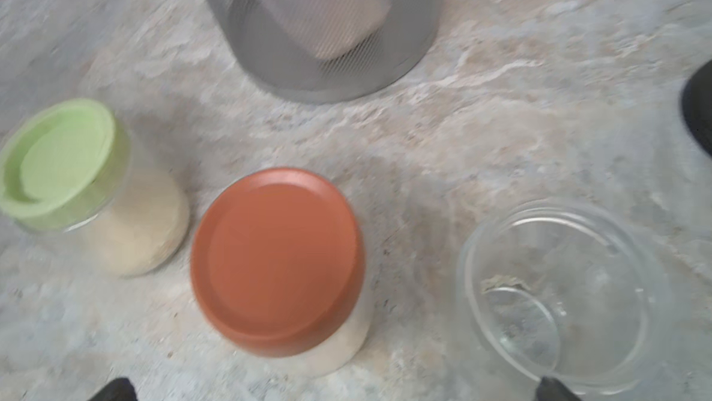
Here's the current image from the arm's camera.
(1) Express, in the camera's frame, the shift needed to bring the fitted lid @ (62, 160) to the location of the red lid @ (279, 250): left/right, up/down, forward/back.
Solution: Right 14.0 centimetres, then down 4.0 centimetres, then back 6.0 centimetres
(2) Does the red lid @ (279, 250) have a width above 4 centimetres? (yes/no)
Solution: Yes
